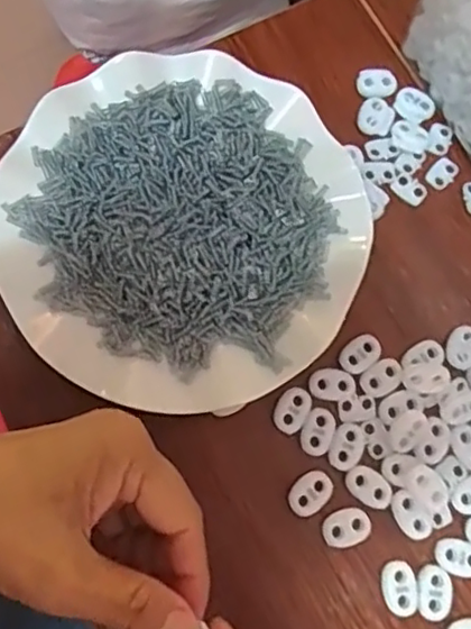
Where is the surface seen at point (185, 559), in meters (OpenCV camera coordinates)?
(-0.020, 0.094, 0.268)

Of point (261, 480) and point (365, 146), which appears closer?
point (261, 480)

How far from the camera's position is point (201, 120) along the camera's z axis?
0.343 m

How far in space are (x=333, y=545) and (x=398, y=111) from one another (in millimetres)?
231

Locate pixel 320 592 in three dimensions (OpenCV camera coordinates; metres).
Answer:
(0.038, 0.127, 0.329)

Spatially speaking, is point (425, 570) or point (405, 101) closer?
point (425, 570)

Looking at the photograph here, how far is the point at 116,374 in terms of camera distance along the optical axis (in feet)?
1.043

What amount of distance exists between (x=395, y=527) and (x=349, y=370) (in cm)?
7.5

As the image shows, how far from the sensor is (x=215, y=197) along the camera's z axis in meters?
0.337

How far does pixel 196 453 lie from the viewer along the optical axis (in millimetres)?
333

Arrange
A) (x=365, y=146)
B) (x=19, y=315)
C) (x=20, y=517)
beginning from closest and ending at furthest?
(x=20, y=517)
(x=19, y=315)
(x=365, y=146)

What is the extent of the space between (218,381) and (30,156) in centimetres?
14.9

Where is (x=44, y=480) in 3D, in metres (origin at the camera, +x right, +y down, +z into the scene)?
(-0.071, 0.060, 0.247)

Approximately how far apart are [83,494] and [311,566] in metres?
0.131

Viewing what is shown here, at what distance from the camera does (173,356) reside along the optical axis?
326 millimetres

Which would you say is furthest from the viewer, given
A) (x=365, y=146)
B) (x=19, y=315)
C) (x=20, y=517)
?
(x=365, y=146)

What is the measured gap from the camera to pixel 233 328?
33.1 centimetres

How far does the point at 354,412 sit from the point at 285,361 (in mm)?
48

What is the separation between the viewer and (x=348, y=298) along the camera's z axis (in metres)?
0.334

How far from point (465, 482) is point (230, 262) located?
0.154 m

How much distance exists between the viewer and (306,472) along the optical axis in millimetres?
335

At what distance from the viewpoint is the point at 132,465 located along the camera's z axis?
258 millimetres

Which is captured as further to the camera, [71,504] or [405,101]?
[405,101]
